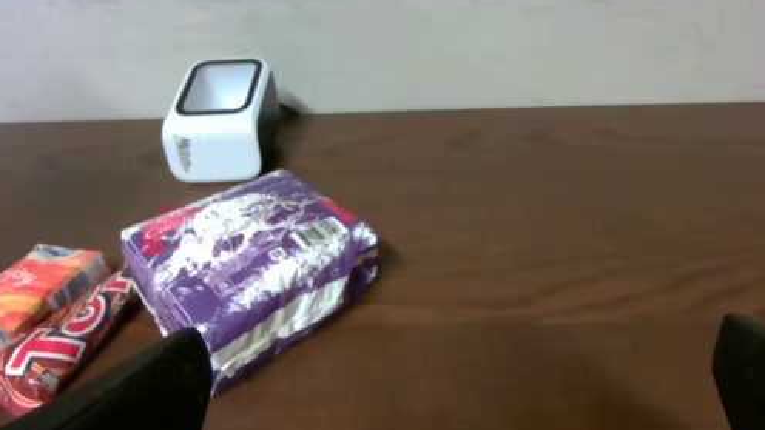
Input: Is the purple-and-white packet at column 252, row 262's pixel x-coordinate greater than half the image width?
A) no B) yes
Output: A) no
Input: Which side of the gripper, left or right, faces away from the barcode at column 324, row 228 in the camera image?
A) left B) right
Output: B) right
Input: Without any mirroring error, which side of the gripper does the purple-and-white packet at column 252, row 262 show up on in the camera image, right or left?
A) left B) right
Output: A) left
